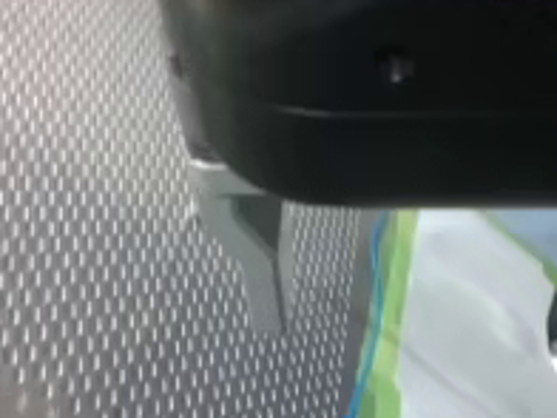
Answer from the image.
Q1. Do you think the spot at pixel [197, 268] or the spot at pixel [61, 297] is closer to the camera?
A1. The spot at pixel [61, 297].

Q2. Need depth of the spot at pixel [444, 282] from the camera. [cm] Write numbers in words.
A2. Ninety-nine centimetres.

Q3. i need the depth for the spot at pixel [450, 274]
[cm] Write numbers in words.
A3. One hundred one centimetres.

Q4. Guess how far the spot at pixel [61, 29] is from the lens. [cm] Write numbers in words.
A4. Eighty-five centimetres.

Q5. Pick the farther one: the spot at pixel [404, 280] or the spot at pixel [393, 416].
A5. The spot at pixel [404, 280].

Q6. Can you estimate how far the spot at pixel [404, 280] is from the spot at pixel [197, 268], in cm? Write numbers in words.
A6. Twenty-nine centimetres.

